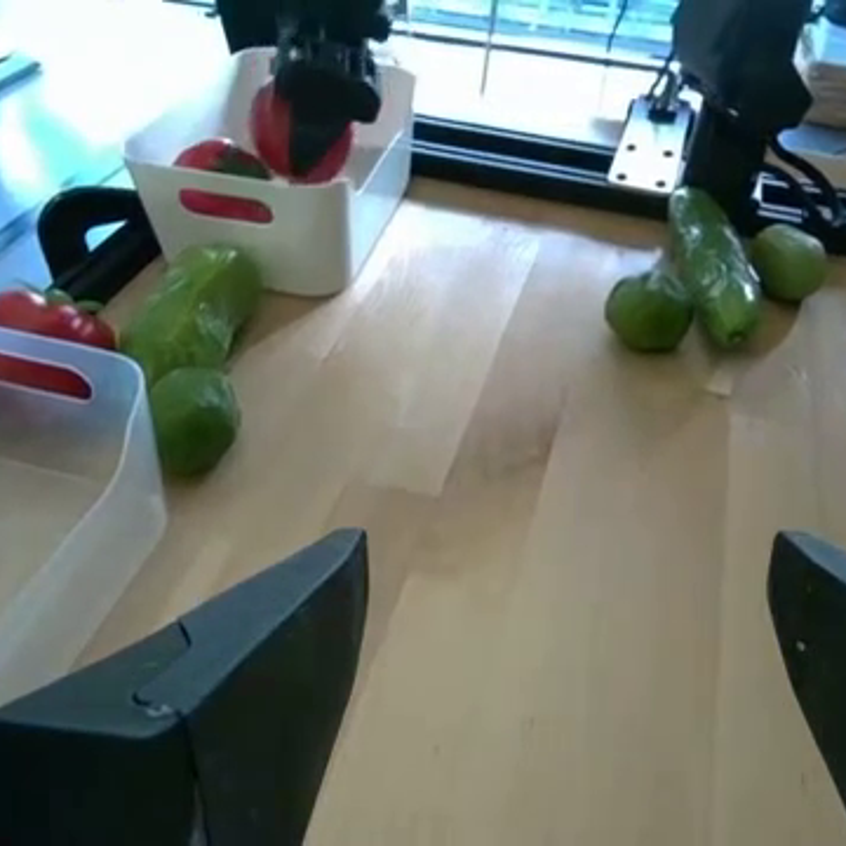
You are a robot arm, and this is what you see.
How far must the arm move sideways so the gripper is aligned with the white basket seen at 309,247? 13.0 centimetres to the left.
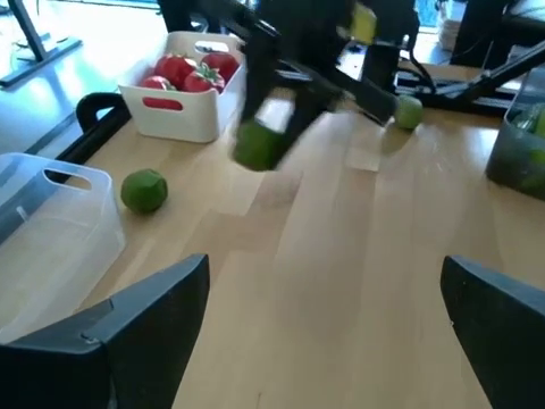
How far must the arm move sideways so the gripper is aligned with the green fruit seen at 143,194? 18.2 centimetres to the left.
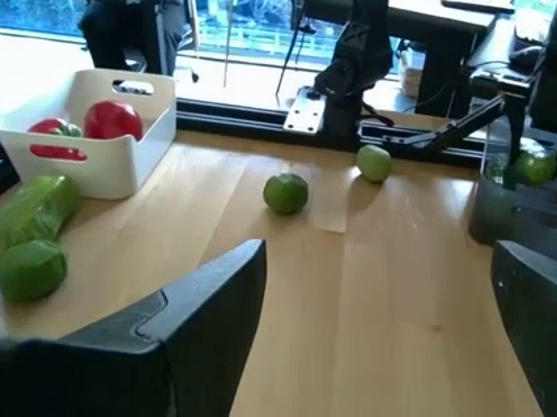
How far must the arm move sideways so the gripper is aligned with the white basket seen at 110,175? 26.4 centimetres to the left.
